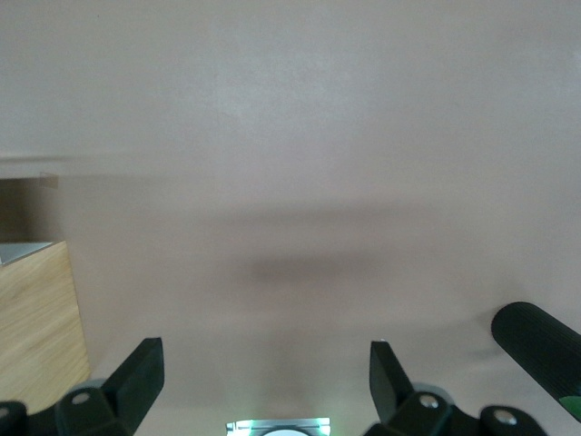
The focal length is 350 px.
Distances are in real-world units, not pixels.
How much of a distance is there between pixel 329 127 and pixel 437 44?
198 mm

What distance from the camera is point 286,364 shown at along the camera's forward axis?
62.9 centimetres

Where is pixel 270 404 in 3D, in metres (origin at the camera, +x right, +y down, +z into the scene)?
(-0.042, 0.343, 0.647)

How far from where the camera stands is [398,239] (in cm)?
58.1

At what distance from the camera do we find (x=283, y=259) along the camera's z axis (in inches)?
23.08

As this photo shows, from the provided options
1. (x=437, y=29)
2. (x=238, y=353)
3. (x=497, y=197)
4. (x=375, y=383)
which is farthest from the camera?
(x=238, y=353)

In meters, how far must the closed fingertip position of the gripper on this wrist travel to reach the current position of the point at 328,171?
0.420

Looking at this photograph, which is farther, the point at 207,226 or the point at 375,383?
the point at 207,226

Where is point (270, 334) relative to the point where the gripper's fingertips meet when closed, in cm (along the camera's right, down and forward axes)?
(-2.8, 14.2, 45.2)

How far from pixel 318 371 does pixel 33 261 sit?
491 mm

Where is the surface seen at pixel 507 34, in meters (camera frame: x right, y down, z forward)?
(0.319, -0.273, 0.515)

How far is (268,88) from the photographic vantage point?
528 millimetres

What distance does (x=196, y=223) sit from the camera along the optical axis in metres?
0.572

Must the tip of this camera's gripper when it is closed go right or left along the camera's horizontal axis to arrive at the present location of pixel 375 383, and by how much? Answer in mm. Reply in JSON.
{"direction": "right", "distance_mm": 43}

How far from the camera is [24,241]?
0.575m

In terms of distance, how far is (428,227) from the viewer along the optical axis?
577 mm

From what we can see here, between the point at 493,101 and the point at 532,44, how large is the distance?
94mm

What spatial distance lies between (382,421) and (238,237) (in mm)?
462

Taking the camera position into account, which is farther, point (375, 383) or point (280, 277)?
point (280, 277)

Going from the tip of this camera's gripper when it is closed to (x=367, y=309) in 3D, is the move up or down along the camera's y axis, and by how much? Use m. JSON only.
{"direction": "down", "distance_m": 0.096}

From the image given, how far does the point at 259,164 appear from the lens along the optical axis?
55.3 cm

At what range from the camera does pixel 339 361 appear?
24.76 inches

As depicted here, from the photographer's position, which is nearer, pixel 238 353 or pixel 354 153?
pixel 354 153

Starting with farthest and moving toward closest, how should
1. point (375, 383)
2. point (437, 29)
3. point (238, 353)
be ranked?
point (238, 353), point (437, 29), point (375, 383)

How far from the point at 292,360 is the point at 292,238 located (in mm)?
226

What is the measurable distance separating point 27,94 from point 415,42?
0.588m

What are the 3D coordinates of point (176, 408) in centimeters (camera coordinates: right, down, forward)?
(-21.6, 35.0, 64.7)
